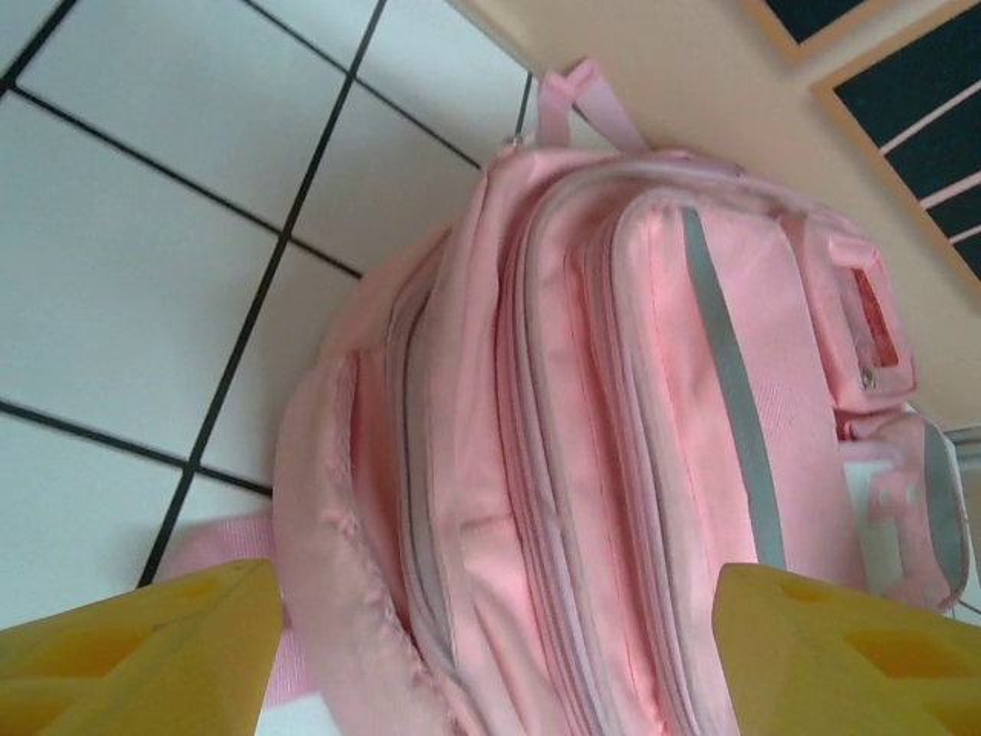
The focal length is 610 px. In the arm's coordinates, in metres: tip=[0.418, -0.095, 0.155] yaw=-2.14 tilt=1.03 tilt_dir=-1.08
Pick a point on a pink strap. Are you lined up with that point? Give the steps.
Pink strap: at (584, 88)
Going straight down, the gripper lands at: (215, 602)
Error right in the image ≈ 0.179 m
Error up in the image ≈ 0.326 m
Image right, in the arm's axes = (cos(yaw), sin(yaw)) = (cos(-2.14), sin(-2.14)) = (-0.539, -0.842)
Image up, in the arm's axes = (-sin(yaw), cos(yaw)) = (0.842, -0.539)
Move = error right * image right + error up * image up = 0.179 * (-0.539, -0.842) + 0.326 * (0.842, -0.539) = (0.178, -0.326) m
Goal = tip + move = (0.418, -0.095) + (0.178, -0.326) = (0.596, -0.421) m
Length of the move = sqrt(0.178^2 + (-0.326)^2) = 0.371 m
Lined up (within 0.02 m)? 0.371 >= 0.02, so no
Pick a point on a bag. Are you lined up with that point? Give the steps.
Bag: at (635, 379)
Going straight down, the gripper lands at: (215, 602)
Error right in the image ≈ 0.092 m
Error up in the image ≈ 0.070 m
Image right, in the arm's axes = (cos(yaw), sin(yaw)) = (cos(-2.14), sin(-2.14)) = (-0.539, -0.842)
Image up, in the arm's axes = (-sin(yaw), cos(yaw)) = (0.842, -0.539)
Move = error right * image right + error up * image up = 0.092 * (-0.539, -0.842) + 0.070 * (0.842, -0.539) = (0.009, -0.115) m
Goal = tip + move = (0.418, -0.095) + (0.009, -0.115) = (0.427, -0.210) m
Length of the move = sqrt(0.009^2 + (-0.115)^2) = 0.115 m
Lined up (within 0.02 m)? 0.115 >= 0.02, so no
